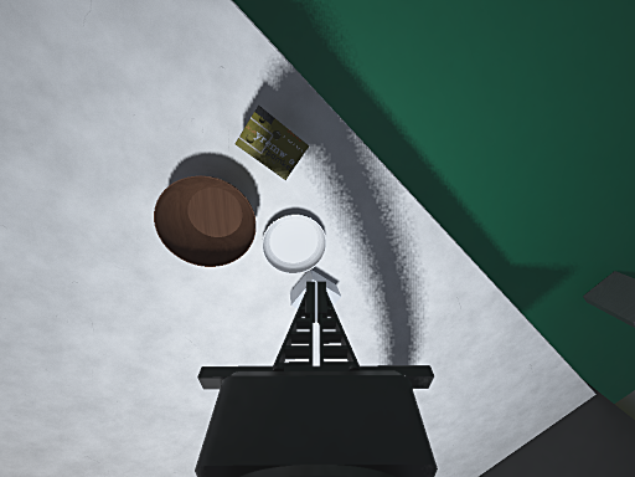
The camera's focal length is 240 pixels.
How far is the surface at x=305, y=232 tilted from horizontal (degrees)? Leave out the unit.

0

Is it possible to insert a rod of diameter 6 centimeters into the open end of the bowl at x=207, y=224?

Yes

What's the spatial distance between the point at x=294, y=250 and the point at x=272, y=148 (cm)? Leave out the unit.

18

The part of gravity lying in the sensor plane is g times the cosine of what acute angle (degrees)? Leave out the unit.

65

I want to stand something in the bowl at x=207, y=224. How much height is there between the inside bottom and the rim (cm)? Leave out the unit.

5

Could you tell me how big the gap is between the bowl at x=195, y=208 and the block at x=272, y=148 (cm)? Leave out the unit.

4

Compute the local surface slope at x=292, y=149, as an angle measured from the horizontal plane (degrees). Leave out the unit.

0

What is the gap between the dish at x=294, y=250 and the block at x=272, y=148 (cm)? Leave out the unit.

6

